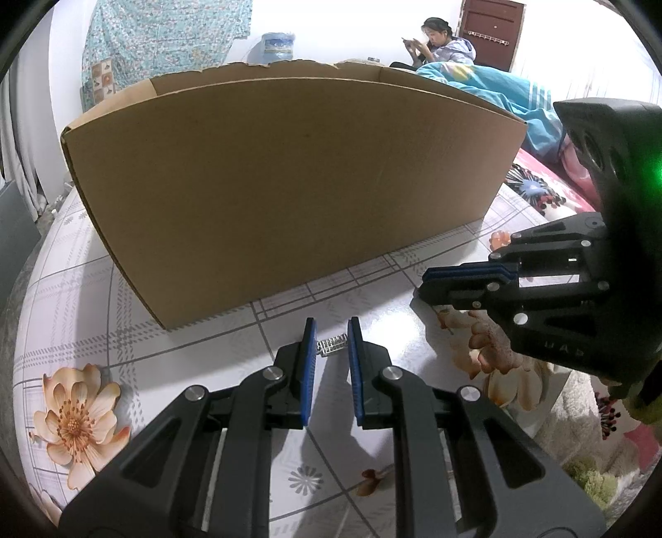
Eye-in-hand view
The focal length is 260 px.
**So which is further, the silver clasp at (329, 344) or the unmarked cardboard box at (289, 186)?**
The silver clasp is the more distant one.

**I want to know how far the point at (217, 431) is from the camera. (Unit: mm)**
I'd estimate 60 mm.

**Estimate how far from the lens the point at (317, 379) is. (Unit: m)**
It's 0.115 m away.

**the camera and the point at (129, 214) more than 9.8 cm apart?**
no

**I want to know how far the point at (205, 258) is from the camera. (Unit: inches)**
Somewhere near 3.8 in.

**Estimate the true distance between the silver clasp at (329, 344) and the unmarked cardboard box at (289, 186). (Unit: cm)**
8.1 cm

